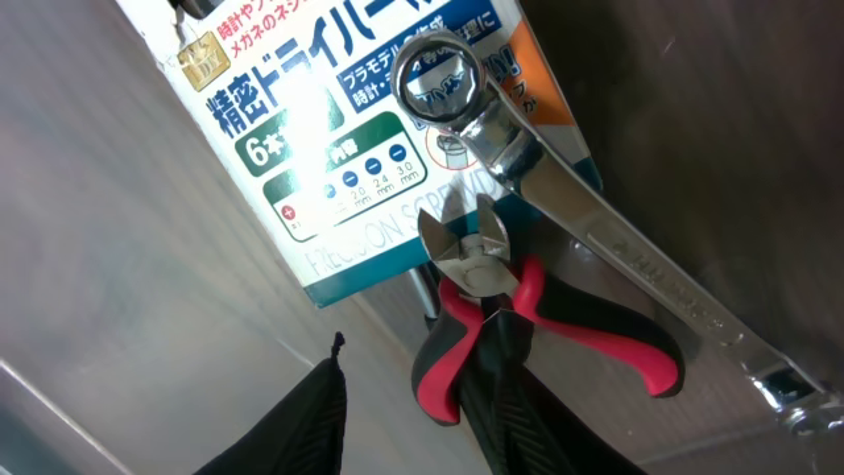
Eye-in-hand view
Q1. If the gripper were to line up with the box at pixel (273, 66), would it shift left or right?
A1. left

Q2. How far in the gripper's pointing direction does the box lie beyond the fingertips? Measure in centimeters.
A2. 2.2

